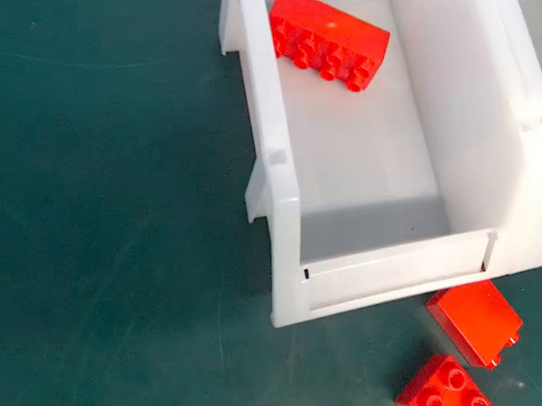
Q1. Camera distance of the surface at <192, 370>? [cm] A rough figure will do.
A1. About 24 cm.

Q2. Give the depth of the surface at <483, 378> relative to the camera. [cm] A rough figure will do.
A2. About 26 cm.

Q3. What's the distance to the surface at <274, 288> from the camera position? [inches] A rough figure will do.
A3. About 8 in.

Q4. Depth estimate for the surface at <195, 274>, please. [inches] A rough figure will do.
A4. About 10 in.

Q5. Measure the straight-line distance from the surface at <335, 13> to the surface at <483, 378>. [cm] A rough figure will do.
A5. About 19 cm.

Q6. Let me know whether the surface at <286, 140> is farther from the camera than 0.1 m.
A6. Yes.

